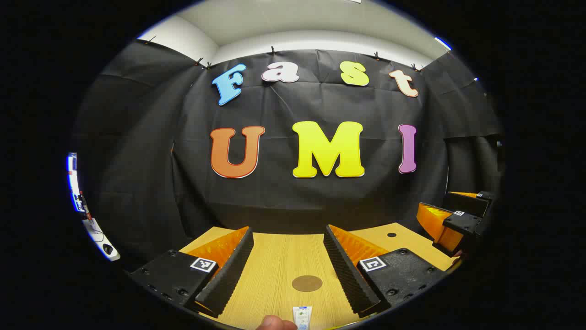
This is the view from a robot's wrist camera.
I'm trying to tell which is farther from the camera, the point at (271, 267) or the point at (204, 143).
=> the point at (204, 143)
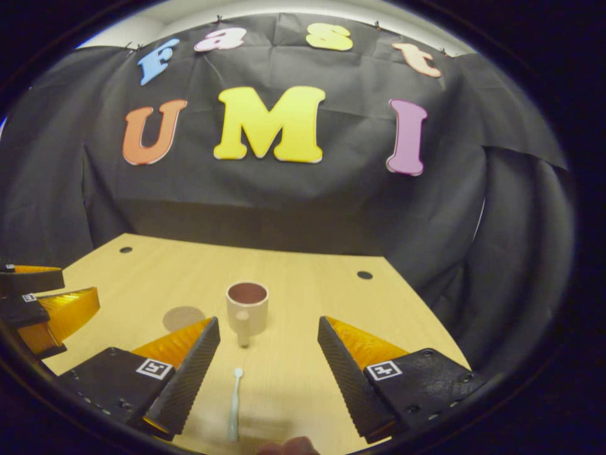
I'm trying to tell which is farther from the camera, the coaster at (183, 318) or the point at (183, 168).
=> the point at (183, 168)
